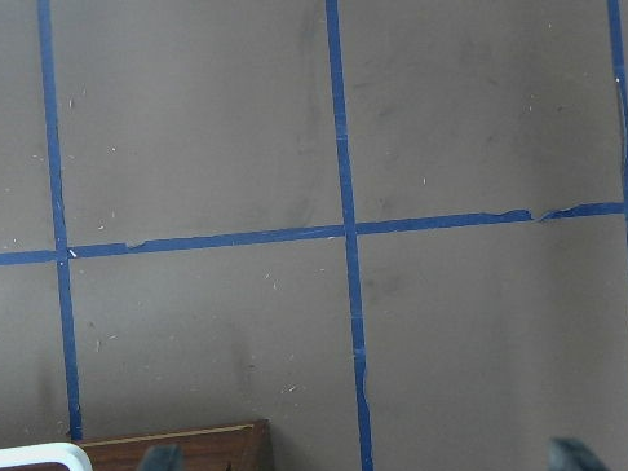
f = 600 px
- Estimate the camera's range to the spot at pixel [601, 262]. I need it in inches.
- 20.0 in
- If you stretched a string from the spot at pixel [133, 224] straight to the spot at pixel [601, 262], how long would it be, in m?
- 0.397 m
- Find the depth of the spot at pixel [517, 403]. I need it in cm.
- 50.8 cm
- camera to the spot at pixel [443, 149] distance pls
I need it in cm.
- 50.6 cm
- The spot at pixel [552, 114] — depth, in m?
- 0.506 m
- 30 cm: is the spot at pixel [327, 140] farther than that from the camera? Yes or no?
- yes
